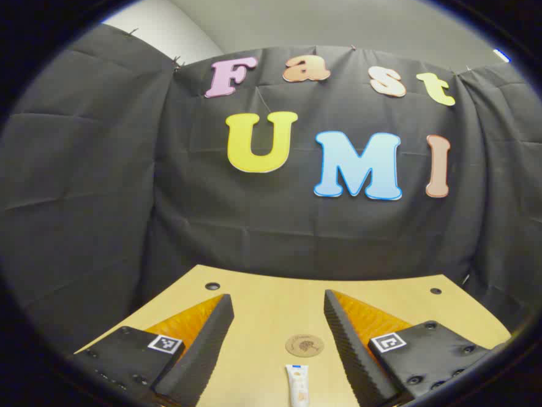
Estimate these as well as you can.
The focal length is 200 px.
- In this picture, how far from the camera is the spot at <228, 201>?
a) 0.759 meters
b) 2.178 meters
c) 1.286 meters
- a
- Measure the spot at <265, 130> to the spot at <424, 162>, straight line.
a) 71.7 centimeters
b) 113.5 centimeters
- a
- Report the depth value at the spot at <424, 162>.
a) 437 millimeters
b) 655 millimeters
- b
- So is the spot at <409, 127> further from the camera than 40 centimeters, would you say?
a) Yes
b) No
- a
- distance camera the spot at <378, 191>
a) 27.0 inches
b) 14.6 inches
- a
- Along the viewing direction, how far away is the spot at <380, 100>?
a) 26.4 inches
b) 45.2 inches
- a
